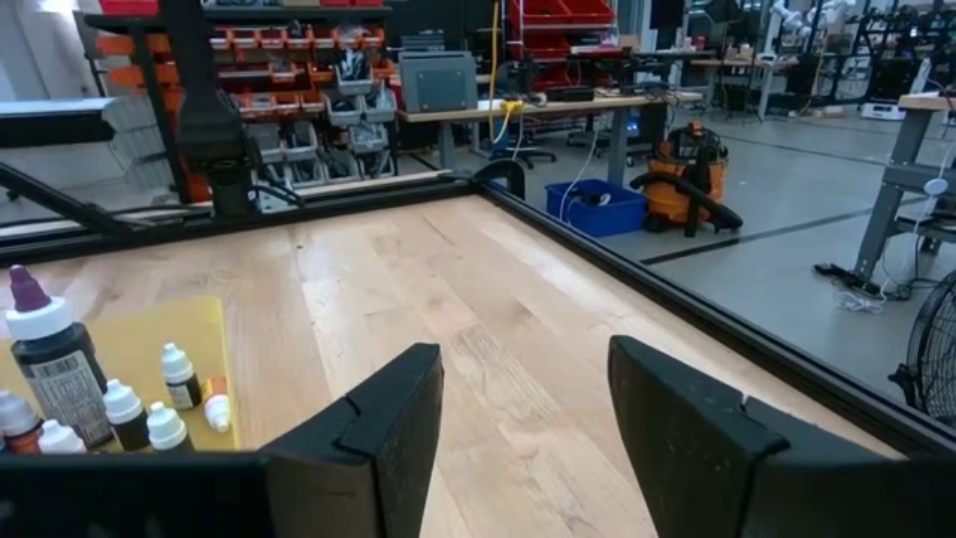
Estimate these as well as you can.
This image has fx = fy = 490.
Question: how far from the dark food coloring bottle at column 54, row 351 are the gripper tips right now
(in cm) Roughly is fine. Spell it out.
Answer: Thirty centimetres

